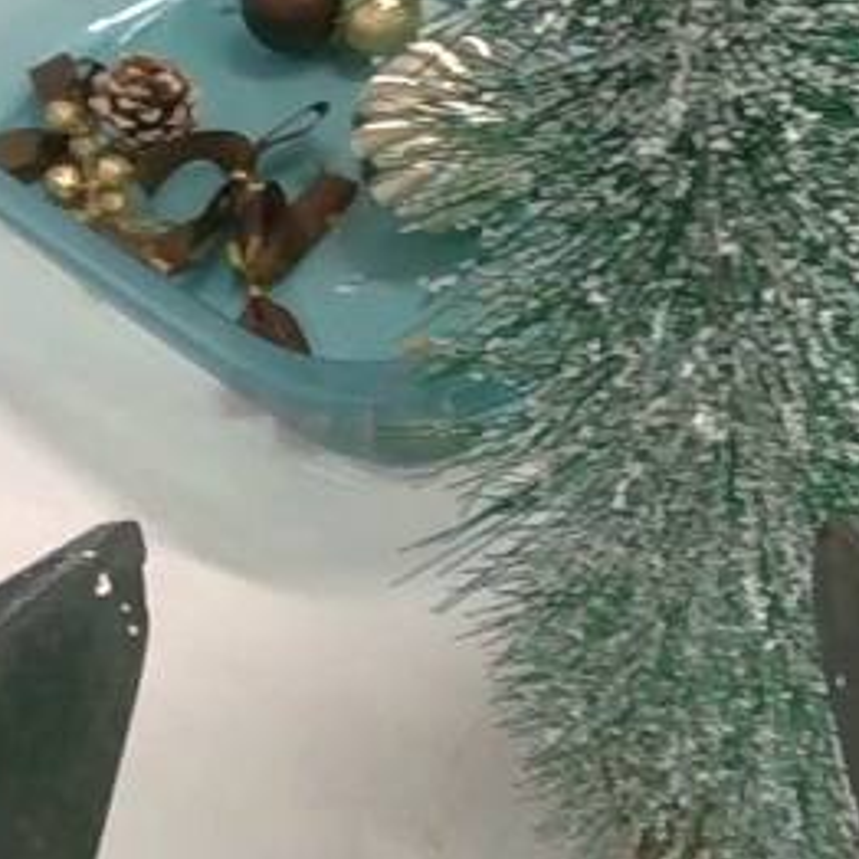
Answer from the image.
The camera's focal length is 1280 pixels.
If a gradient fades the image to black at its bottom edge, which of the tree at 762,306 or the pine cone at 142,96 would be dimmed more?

the tree

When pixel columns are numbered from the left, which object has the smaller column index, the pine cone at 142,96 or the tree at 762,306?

the pine cone

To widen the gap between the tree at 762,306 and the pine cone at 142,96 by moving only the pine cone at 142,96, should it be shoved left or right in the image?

left

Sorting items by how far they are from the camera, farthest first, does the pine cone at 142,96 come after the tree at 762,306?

no

